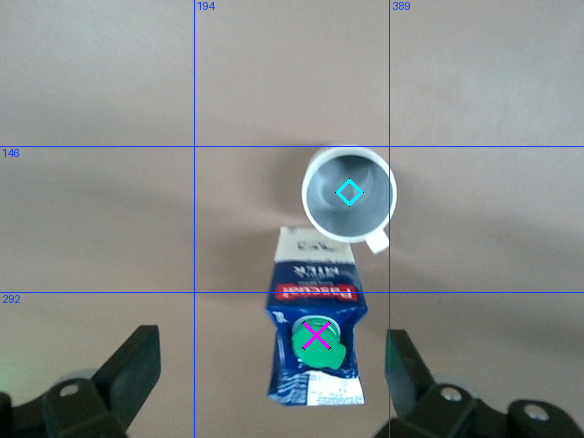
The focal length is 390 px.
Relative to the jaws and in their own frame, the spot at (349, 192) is 0.067m right, 0.052m up and 0.269m forward.
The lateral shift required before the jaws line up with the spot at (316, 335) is 0.022m right.
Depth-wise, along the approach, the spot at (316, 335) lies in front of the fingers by 0.088m.
